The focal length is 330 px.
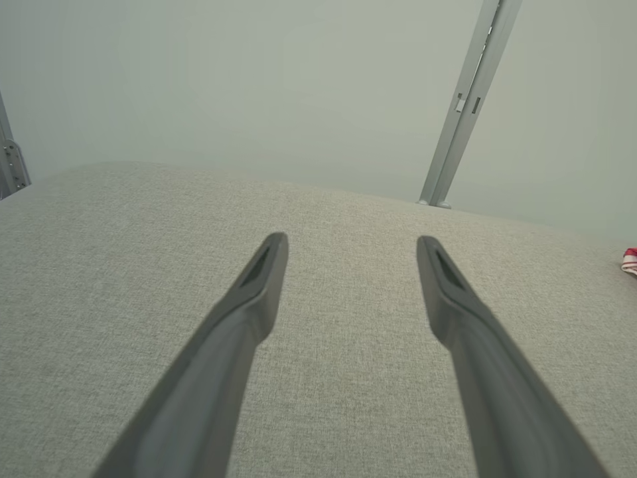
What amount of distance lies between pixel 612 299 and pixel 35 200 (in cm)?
63.0

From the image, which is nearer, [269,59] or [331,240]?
[331,240]

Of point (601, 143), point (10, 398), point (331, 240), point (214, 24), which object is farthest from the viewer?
point (601, 143)

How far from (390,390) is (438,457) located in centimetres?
4.6

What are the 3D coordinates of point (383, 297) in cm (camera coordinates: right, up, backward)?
(5.7, -5.1, -28.1)

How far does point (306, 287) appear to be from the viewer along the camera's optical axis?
281 millimetres

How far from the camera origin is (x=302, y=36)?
1.965 feet

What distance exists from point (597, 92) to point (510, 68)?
8.24 inches

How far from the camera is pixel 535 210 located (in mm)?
775

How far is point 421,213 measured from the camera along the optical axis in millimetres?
435

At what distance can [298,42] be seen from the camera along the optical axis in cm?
60.4

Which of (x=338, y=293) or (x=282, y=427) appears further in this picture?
(x=338, y=293)

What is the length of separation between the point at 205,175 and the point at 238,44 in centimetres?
32.9

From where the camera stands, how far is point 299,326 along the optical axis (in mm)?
248

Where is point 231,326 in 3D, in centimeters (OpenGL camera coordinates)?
(-1.8, -1.9, -7.1)

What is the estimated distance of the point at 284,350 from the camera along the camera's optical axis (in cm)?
23.1

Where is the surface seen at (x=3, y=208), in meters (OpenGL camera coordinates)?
(-0.322, 0.031, -0.340)

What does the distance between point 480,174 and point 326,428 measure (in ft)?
2.329

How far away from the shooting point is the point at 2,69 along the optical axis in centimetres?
64.5

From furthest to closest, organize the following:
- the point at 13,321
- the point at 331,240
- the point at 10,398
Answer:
the point at 331,240 > the point at 13,321 > the point at 10,398

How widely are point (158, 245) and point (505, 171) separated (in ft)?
2.429

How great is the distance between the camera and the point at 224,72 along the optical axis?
0.639 meters

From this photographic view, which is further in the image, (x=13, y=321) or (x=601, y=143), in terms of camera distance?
(x=601, y=143)
